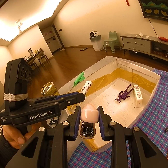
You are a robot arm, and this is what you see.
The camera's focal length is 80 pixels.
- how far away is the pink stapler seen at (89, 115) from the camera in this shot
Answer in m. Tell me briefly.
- It's 0.09 m away.
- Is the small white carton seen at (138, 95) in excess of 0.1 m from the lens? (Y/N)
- Y.
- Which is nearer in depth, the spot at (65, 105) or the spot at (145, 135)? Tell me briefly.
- The spot at (145, 135) sits closer.
